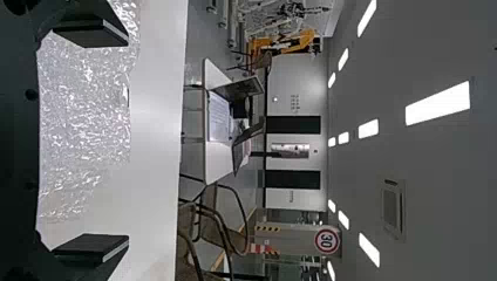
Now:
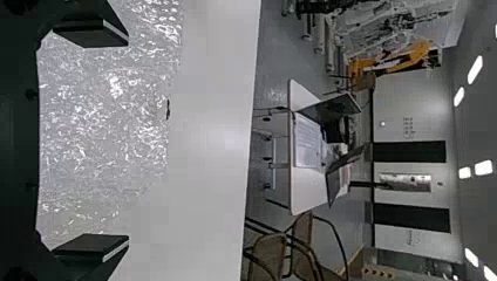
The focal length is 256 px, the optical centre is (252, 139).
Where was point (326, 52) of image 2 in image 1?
[229, 27]
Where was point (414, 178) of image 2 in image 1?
[297, 147]
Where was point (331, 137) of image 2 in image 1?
[236, 113]
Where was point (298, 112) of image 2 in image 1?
[211, 91]
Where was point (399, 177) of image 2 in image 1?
[285, 146]
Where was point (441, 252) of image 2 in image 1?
[312, 205]
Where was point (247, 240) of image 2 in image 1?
hidden
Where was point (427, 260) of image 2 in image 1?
[302, 212]
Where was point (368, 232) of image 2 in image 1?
[260, 195]
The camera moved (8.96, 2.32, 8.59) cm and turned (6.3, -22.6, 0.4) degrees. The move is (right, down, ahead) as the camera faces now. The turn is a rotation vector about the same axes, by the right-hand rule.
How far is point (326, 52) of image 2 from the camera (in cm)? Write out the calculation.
In image 1: (229, 27)
Lens distortion: small
With the camera's turn undone = (229, 27) rotated by (-6.3, 22.6, -0.4) degrees = (331, 55)
Disparity in x = 331 - 326 = 5 px, too small to triangulate
Depth by eye ≈ 428.5 cm
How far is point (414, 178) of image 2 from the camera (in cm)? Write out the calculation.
In image 1: (297, 147)
Lens distortion: small
With the camera's turn undone = (297, 147) rotated by (-6.3, 22.6, -0.4) degrees = (417, 179)
Disparity in x = 417 - 414 = 3 px, too small to triangulate
Depth by eye ≈ 657.0 cm
